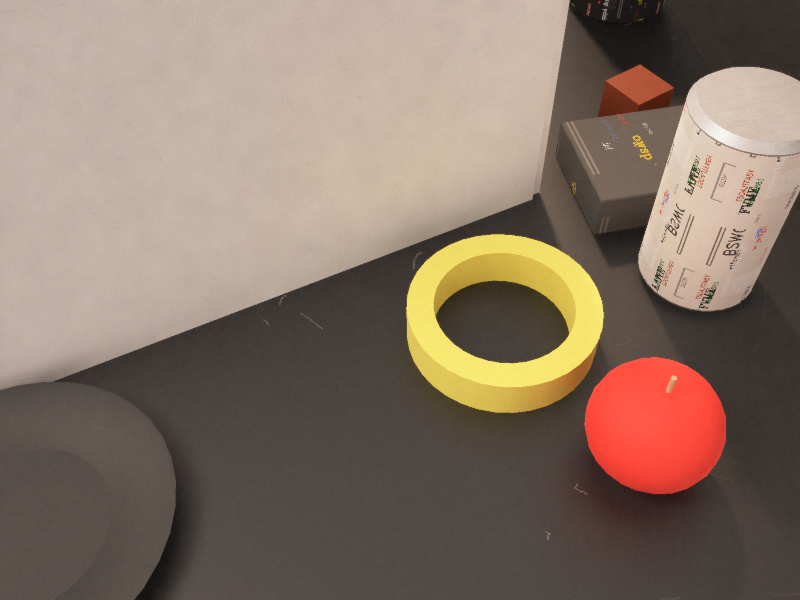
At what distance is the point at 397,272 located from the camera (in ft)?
1.617

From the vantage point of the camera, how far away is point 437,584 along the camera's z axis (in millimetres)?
374

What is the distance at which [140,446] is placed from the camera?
0.407 metres

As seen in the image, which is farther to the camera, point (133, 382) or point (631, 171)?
point (631, 171)

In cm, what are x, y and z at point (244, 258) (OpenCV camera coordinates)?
(-8.4, -2.2, 44.8)

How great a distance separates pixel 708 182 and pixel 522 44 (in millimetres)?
118

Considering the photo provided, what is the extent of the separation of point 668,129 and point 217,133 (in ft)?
0.969

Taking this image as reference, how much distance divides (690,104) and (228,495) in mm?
292

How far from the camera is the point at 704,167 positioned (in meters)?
0.399

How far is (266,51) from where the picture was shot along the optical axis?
1.195ft

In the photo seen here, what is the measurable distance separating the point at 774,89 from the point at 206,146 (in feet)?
0.896

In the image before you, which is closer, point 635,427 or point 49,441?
point 635,427

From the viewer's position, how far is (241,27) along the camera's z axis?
0.350 metres

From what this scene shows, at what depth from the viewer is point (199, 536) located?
390 millimetres

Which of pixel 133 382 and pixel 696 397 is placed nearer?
pixel 696 397

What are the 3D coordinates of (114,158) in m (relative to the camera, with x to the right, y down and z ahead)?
(-0.126, -0.062, 0.367)

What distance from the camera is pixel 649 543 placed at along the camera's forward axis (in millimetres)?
385
